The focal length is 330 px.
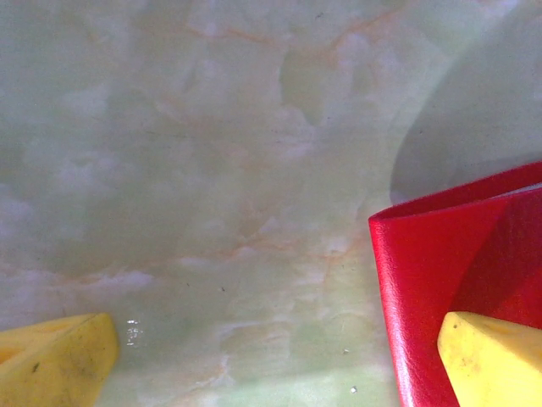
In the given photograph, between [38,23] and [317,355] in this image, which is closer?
[38,23]

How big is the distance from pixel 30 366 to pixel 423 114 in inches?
4.51

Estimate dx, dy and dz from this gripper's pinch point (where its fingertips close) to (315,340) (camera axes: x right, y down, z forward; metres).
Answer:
(0.013, 0.012, 0.007)

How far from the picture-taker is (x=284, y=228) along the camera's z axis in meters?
0.096

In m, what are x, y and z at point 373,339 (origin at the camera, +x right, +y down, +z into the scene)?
(0.033, 0.043, 0.105)

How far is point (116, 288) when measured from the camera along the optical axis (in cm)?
9.2

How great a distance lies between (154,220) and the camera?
0.091 m

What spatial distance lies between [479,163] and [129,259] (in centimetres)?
10.8

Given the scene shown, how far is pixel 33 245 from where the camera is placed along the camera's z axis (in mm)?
87

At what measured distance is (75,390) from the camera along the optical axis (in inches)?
3.15

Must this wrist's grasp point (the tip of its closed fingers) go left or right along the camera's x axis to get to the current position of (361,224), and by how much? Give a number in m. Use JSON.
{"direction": "right", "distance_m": 0.026}

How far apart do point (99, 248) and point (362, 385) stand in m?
0.090

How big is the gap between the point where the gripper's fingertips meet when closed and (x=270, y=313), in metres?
0.005

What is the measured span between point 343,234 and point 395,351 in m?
0.037

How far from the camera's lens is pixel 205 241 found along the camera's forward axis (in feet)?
0.307

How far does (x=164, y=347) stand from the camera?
0.096 meters

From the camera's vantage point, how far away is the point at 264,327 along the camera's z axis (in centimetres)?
9.9

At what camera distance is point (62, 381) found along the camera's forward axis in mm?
75

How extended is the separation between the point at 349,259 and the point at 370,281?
10 mm

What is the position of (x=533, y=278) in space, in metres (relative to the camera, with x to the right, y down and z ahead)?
(0.072, 0.020, 0.090)

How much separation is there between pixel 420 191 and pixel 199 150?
0.219 feet

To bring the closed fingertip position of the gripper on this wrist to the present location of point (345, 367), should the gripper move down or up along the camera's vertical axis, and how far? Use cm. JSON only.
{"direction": "down", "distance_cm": 2.2}

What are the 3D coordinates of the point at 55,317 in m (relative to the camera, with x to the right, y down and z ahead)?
(-0.059, 0.031, 0.090)
